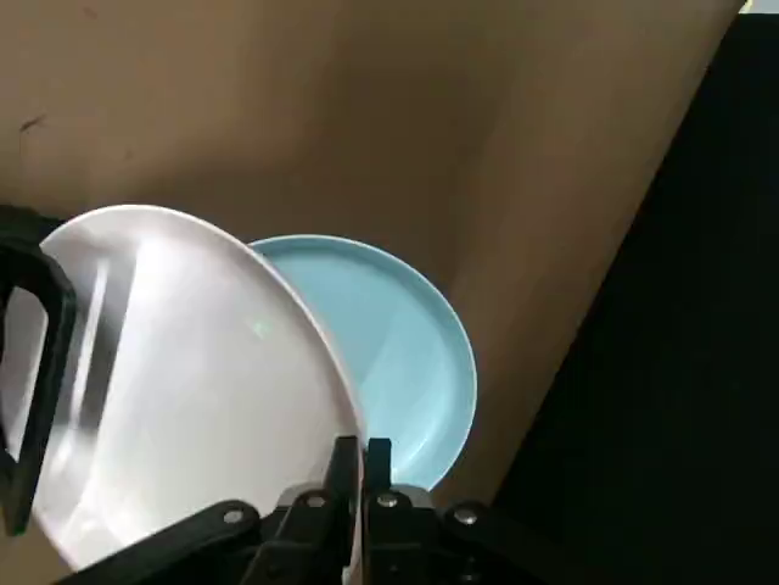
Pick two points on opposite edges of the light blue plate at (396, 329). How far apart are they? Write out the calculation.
Actual size ≈ 14.4 cm
Edges: (327, 236), (458, 453)
Size in pixels = sqrt((458 - 327)^2 + (453 - 236)^2) = 253 px
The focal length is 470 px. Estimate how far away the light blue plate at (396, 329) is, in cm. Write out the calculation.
Distance from the camera = focal length * actual size / size in pixels = 470 * 14.4 / 253 = 26.8 cm
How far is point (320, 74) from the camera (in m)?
0.26
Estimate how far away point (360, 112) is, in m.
0.29
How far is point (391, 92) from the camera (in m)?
0.30
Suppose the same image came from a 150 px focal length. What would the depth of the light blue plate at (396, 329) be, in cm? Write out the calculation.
Distance from the camera = focal length * actual size / size in pixels = 150 * 14.4 / 253 = 8.5 cm
